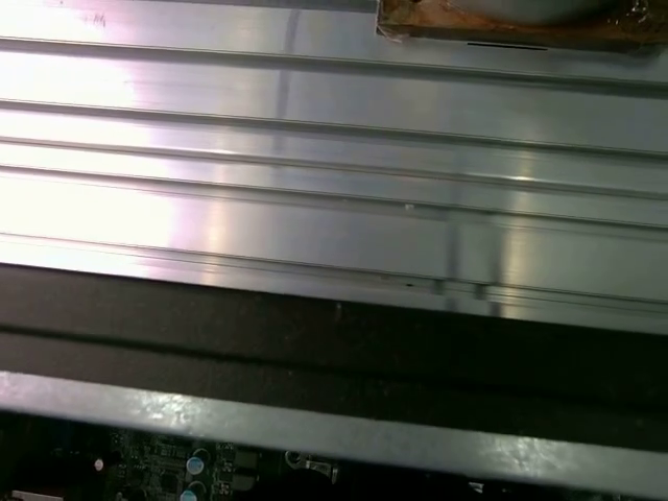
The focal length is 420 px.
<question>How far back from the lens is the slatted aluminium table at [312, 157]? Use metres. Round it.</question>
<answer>Approximately 0.22 m.</answer>
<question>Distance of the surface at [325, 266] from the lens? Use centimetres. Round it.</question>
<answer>Approximately 22 cm.</answer>
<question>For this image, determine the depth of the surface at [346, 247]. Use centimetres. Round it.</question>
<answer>Approximately 22 cm.</answer>
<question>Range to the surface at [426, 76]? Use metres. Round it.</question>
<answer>Approximately 0.22 m.</answer>
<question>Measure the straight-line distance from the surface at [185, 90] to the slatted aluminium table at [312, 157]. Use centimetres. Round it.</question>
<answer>Approximately 8 cm.</answer>
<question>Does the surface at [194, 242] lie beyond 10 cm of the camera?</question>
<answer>Yes.</answer>
